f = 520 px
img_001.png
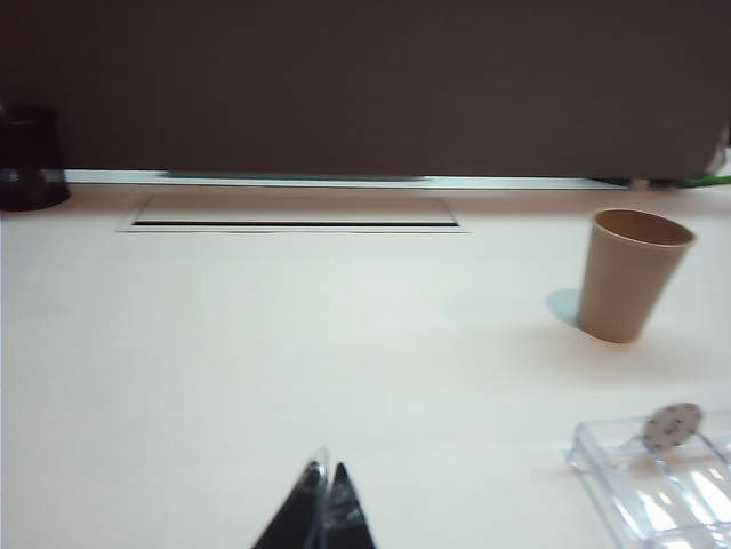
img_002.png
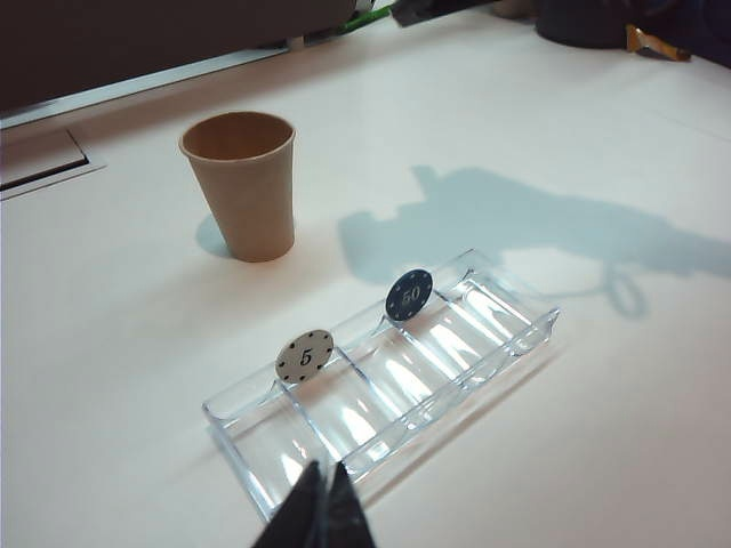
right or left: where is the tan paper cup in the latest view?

Left

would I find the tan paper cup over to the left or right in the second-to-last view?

Right

